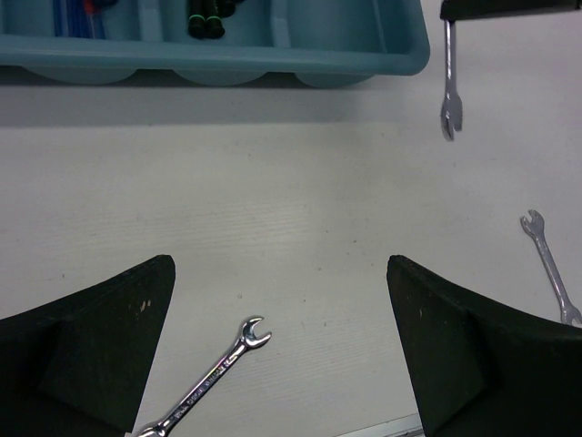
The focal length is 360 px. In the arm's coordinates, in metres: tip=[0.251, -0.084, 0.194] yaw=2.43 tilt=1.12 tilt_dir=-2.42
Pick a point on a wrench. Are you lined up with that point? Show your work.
Wrench: at (247, 341)
Where the gripper would land, going straight down: (230, 284)
Error right in the picture ≈ 0.017 m
Error up in the picture ≈ -0.054 m
Picture right, in the arm's axes = (cos(yaw), sin(yaw)) = (cos(2.43), sin(2.43)) = (-0.757, 0.653)
Picture up, in the arm's axes = (-sin(yaw), cos(yaw)) = (-0.653, -0.757)
Move = error right × picture right + error up × picture up = 0.017 × (-0.757, 0.653) + (-0.054) × (-0.653, -0.757) = (0.022, 0.052) m
New position = tip + move = (0.251, -0.084) + (0.022, 0.052) = (0.273, -0.032) m
Distance to move = √(0.022² + 0.052²) = 0.056 m
Lined up (within 0.02 m)? 0.056 ≥ 0.02, so no
